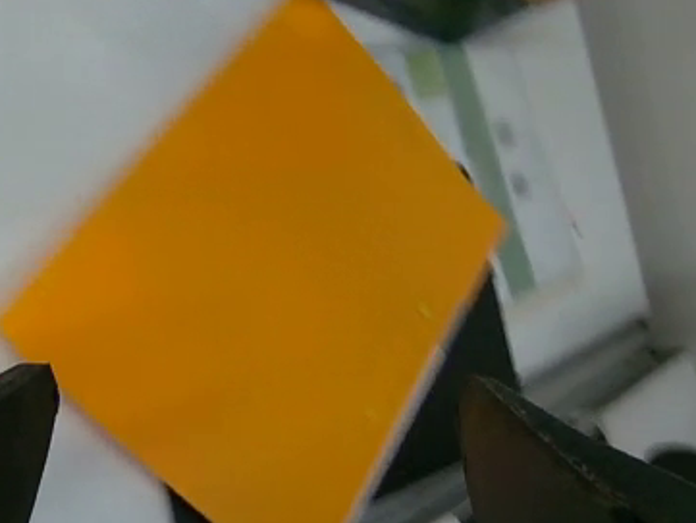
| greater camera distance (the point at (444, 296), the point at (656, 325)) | The point at (656, 325) |
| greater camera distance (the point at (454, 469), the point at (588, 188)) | The point at (588, 188) |
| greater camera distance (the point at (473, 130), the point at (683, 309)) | The point at (683, 309) |
